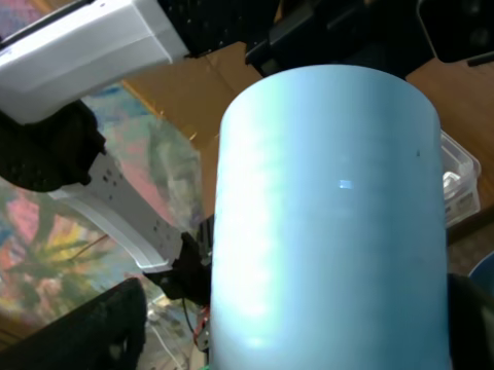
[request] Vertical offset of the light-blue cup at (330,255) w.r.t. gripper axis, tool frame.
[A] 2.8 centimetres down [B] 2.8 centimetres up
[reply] [B] 2.8 centimetres up
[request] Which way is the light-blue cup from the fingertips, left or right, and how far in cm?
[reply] 1.0 centimetres right
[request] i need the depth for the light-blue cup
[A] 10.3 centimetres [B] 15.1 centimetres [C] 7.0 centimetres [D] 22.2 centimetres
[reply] [C] 7.0 centimetres
